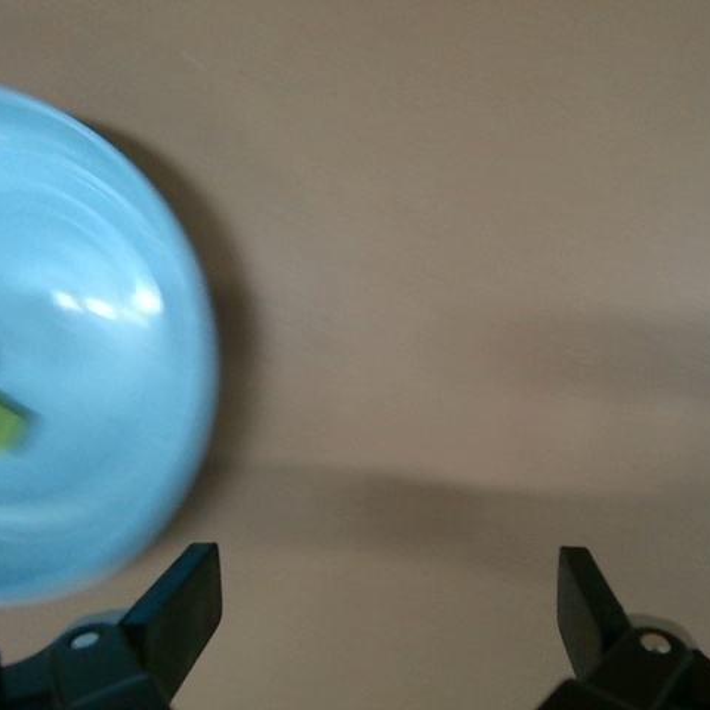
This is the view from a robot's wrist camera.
Looking at the gripper, is the blue plate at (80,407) off to its left or its right?
=> left
The blue plate - up or down from the gripper axis in the wrist image?
=> up
Along the gripper's axis, how far is the blue plate ahead of the jaws (mm)?
=> 72
